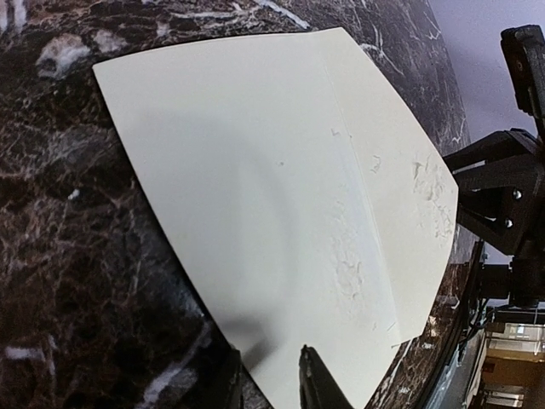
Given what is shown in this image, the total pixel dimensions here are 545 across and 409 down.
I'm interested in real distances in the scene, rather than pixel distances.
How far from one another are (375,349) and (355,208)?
3.68 inches

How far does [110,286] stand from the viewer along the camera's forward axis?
0.070 meters

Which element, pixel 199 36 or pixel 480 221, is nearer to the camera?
pixel 199 36

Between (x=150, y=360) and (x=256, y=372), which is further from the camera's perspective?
(x=256, y=372)

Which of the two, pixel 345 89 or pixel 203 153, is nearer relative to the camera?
pixel 203 153

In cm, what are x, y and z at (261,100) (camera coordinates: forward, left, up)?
(10.8, 0.2, 4.0)

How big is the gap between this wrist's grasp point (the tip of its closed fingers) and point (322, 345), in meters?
0.042

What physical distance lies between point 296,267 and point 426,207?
9.3 centimetres

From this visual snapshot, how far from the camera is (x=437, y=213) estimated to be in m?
0.153

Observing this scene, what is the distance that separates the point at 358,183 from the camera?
0.481ft

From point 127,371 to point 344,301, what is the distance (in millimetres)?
103

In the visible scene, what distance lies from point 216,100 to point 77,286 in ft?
0.240

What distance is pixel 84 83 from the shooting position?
0.067 m

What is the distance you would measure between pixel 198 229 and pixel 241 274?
2.2 cm

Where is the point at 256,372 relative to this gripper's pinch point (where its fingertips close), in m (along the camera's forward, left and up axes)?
(0.008, 0.006, -0.010)

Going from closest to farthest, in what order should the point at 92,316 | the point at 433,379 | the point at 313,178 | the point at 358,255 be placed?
the point at 92,316
the point at 313,178
the point at 358,255
the point at 433,379

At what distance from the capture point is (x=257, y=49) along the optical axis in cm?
10.9

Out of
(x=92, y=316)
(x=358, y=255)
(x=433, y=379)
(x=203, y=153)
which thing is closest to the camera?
(x=92, y=316)

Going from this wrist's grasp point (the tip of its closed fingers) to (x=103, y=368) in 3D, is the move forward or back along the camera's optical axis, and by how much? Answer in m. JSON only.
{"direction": "back", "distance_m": 0.027}

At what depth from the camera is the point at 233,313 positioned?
3.74 inches

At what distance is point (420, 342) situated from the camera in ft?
0.736

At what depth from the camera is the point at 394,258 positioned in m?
0.164

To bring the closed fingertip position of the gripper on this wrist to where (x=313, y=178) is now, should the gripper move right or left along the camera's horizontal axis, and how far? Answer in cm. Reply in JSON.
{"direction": "right", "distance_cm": 1.8}

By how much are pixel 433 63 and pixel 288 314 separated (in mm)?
388

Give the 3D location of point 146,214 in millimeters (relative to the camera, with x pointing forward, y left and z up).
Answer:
(79, 34, -2)

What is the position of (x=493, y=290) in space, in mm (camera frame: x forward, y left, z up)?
(375, -387, -144)

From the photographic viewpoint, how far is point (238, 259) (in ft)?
0.320
